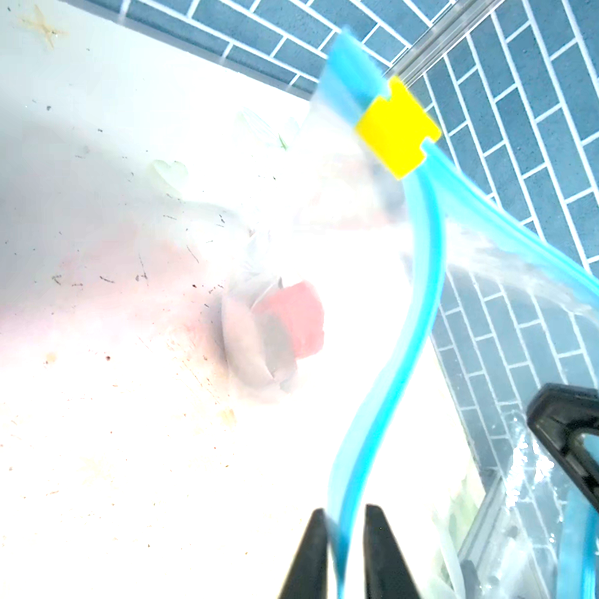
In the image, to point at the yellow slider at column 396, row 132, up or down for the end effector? up
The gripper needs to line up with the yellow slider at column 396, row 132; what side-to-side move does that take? right 0.4 in
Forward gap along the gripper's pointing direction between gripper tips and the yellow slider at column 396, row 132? 0.5 in
